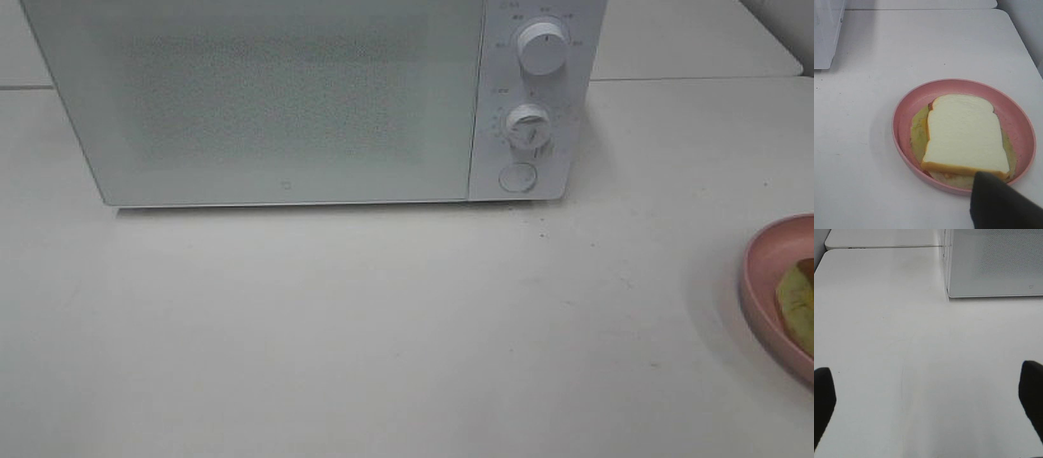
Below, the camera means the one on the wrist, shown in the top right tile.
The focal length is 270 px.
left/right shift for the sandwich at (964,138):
10.3 centimeters to the right
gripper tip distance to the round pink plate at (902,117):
32.2 centimeters
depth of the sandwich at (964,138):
37.0 centimeters
